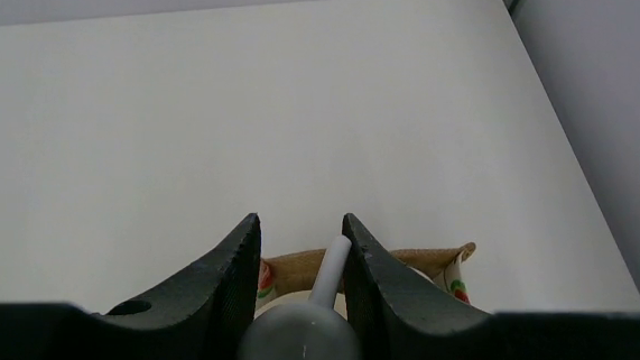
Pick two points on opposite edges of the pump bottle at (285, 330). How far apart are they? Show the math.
True size: about 2.3 cm
Endpoints: (247, 330), (353, 330)
Apparent size = 353 - 247 = 106 px
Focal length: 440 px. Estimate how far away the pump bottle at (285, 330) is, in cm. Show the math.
Distance = focal length * true size / apparent size = 440 * 2.3 / 106 = 9.5 cm
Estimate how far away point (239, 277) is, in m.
0.108
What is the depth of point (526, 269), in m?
0.418
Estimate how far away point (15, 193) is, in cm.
45.3
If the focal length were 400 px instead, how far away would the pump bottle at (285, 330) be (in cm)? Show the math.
Distance = focal length * true size / apparent size = 400 * 2.3 / 106 = 8.7 cm
